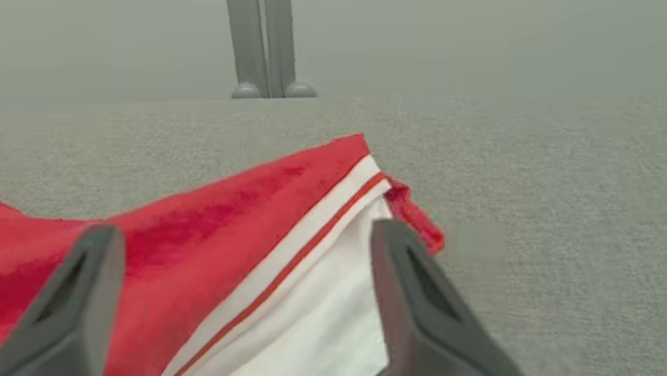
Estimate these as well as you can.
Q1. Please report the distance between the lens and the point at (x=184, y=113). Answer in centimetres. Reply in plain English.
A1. It's about 45.6 cm away.

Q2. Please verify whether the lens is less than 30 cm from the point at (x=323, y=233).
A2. Yes

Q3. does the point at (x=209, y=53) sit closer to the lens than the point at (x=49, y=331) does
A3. No

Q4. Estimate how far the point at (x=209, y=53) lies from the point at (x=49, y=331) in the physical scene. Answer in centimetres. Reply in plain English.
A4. Roughly 71.9 cm in a straight line.

